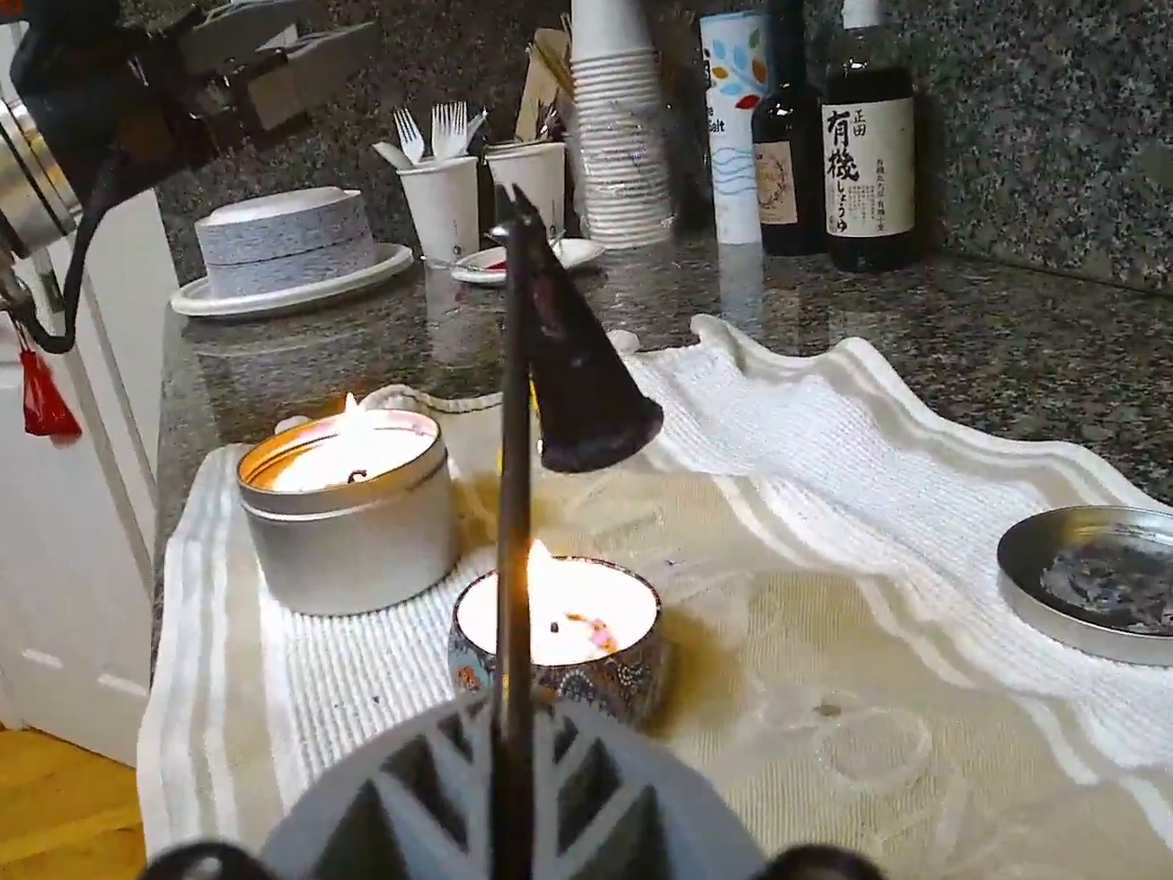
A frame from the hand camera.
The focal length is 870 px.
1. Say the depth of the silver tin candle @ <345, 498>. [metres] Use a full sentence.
The silver tin candle @ <345, 498> lies at roughly 0.300 metres from the camera.
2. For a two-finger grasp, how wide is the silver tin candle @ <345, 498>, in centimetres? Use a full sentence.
A grasp on the silver tin candle @ <345, 498> requires a jaw opening of about 7.5 centimetres.
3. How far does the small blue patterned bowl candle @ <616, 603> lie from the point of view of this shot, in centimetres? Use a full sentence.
The range from the camera to the small blue patterned bowl candle @ <616, 603> is 25.7 centimetres.
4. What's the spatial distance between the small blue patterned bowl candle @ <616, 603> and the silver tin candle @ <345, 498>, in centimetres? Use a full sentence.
distance from the small blue patterned bowl candle @ <616, 603> to the silver tin candle @ <345, 498> is roughly 10.3 centimetres
